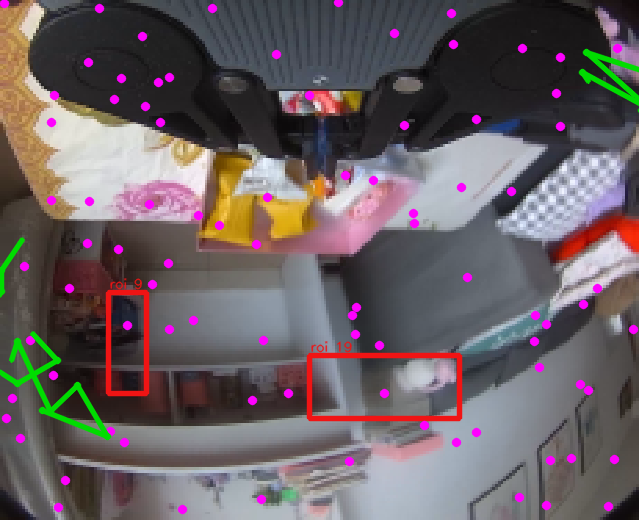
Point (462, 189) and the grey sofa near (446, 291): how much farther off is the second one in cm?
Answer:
27.2 centimeters.
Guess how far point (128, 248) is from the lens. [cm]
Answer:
96.1 centimeters.
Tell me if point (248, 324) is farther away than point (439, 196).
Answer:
Yes.
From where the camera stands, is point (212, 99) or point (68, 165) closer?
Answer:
Point (212, 99).
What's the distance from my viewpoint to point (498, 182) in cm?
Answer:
45.5 centimeters.
